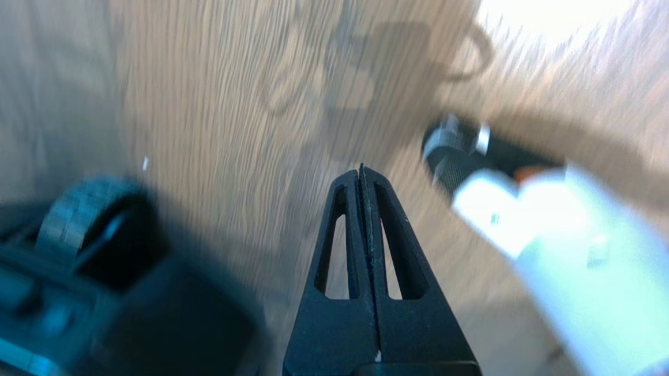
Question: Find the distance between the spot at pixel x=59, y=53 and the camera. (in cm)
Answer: 40.8 cm

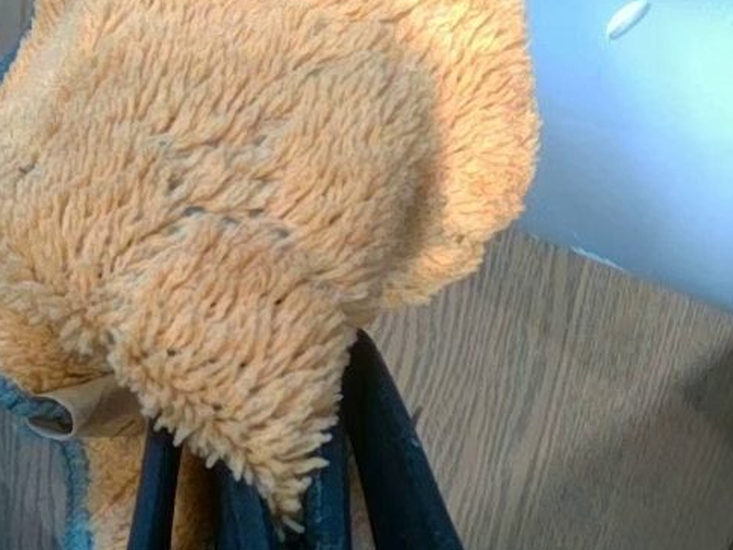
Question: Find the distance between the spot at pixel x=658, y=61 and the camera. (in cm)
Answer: 23.4 cm

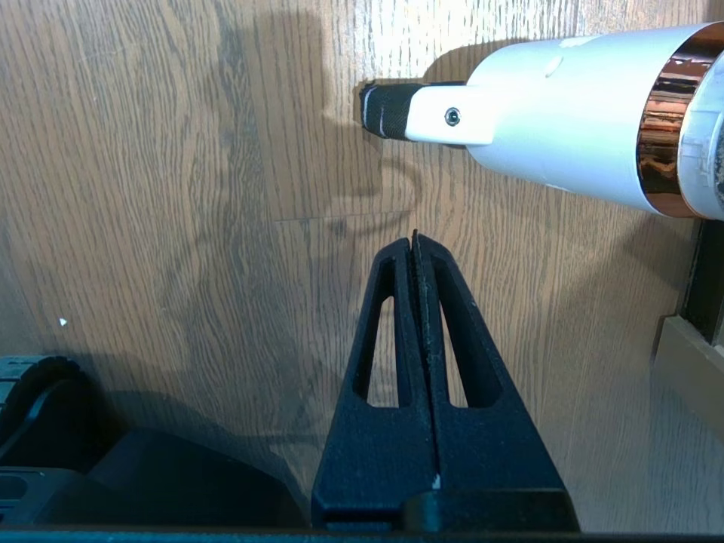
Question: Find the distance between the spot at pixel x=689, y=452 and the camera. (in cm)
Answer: 53.2 cm

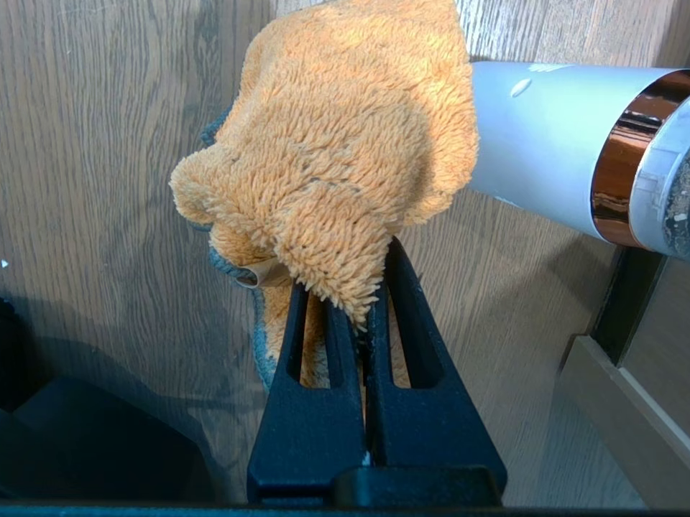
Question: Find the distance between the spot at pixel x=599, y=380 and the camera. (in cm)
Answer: 44.5 cm

